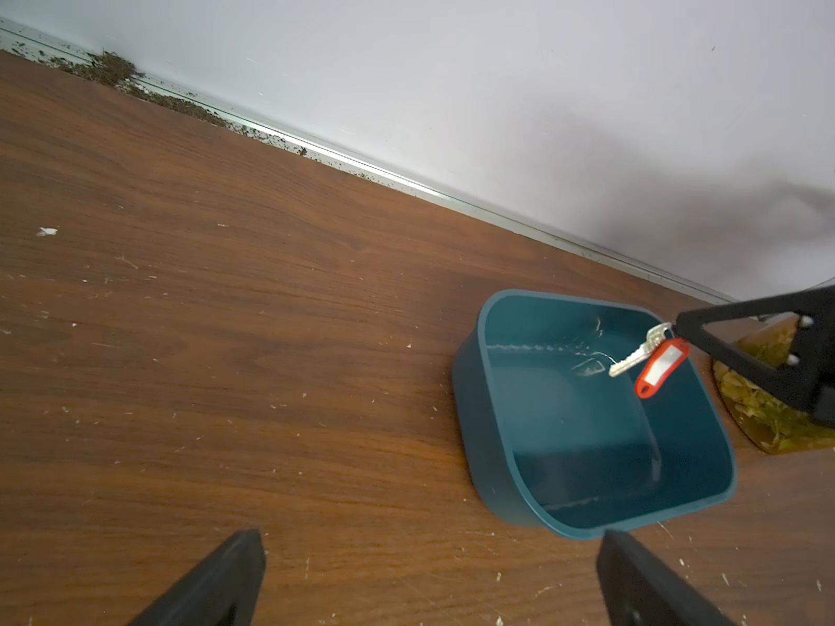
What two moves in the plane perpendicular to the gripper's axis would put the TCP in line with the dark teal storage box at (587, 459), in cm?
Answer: right by 14.6 cm, then down by 14.4 cm
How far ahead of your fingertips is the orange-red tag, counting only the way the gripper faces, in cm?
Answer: 15.5 cm
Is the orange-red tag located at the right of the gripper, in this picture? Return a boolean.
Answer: true
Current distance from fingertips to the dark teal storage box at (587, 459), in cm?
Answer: 26.7 cm
